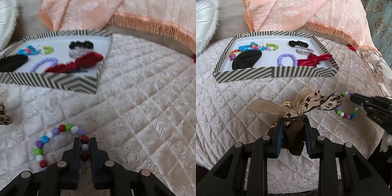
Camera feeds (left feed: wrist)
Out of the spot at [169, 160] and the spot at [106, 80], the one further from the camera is the spot at [106, 80].
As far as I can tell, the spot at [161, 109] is 6.6 inches from the camera.
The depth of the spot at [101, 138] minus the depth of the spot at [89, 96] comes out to -1.9 inches.
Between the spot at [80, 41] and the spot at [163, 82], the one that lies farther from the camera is the spot at [80, 41].
